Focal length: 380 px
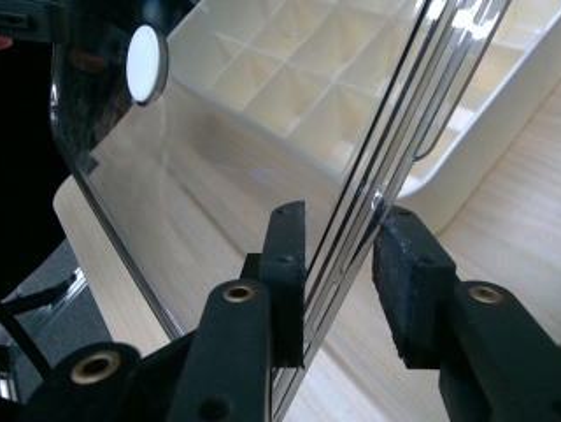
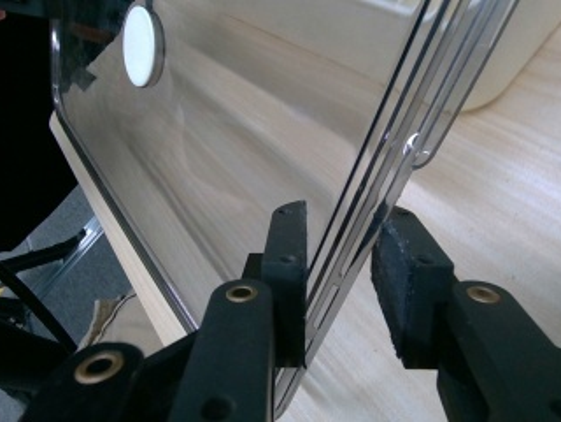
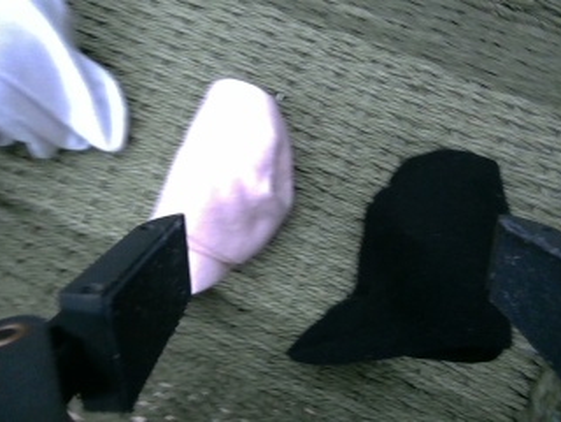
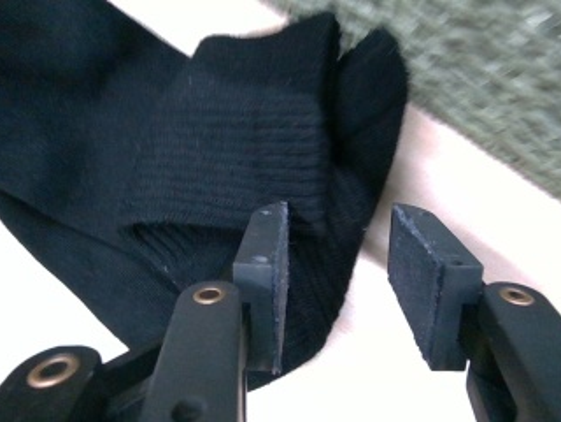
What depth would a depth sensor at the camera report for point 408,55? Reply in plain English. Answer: Its depth is about 11.5 cm.
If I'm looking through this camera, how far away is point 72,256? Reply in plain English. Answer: Around 14.3 cm.
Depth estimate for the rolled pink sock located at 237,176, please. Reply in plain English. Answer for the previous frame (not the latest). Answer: The rolled pink sock located at 237,176 sits about 17.7 cm away.
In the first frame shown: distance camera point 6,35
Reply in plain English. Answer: Somewhere near 27.9 cm.
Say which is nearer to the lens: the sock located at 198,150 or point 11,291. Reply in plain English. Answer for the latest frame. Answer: The sock located at 198,150 is the nearer one.
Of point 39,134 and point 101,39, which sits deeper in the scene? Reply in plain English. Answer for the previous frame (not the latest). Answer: Point 101,39 is further away.
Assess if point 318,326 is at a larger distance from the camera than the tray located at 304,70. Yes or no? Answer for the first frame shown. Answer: No
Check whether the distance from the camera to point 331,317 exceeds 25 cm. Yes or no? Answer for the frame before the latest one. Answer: No
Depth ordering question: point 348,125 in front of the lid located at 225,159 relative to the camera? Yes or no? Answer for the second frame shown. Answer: Yes
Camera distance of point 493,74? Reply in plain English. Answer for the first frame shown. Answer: That's 24.2 cm.
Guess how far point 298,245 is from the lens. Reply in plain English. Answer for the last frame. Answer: The camera is 10.1 cm from point 298,245.
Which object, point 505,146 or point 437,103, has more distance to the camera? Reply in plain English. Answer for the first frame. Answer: It would be point 505,146.
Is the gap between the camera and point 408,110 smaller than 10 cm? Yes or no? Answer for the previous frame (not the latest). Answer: No
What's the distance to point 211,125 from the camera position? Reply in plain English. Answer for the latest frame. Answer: About 9.7 cm.
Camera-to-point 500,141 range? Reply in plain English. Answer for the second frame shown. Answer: About 18.4 cm from the camera.
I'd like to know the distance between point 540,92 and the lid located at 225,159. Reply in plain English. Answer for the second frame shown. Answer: 19.6 cm or so.
